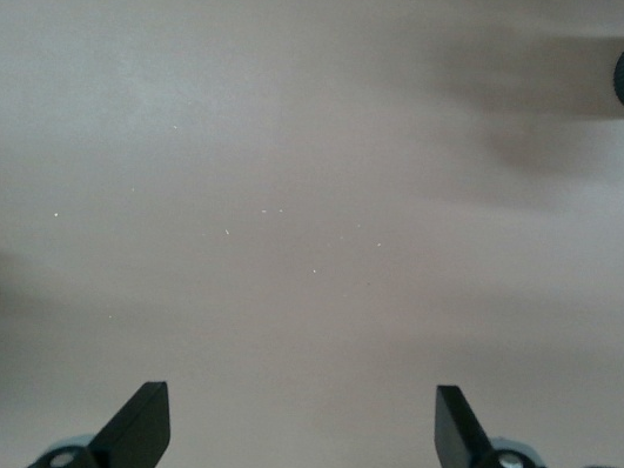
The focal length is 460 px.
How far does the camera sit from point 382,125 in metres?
0.55

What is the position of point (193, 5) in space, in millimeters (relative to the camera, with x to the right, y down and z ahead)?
(-141, -273, 545)

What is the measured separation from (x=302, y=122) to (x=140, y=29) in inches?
8.80

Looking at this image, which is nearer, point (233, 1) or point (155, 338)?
point (233, 1)

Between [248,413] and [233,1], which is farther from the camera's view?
[248,413]

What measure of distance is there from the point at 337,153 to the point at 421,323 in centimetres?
24.3

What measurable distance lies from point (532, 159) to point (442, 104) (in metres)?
0.13

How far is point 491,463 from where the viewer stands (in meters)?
0.10

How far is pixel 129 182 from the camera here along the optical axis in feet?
1.91

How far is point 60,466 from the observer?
10.7 cm

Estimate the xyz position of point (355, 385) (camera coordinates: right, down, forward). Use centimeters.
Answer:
(5.8, 20.0, 60.2)

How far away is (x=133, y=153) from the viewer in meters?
0.57

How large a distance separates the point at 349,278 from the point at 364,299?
1.34 inches

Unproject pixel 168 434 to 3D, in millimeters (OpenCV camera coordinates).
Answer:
(-49, 69, 158)

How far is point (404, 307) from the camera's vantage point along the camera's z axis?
583 mm

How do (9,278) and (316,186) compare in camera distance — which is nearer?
(316,186)

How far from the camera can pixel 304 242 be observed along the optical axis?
1.897ft

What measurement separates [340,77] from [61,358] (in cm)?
51.5

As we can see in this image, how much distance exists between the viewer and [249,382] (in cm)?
61.0

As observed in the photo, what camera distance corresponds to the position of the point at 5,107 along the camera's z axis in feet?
1.89

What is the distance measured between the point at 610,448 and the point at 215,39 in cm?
74.2
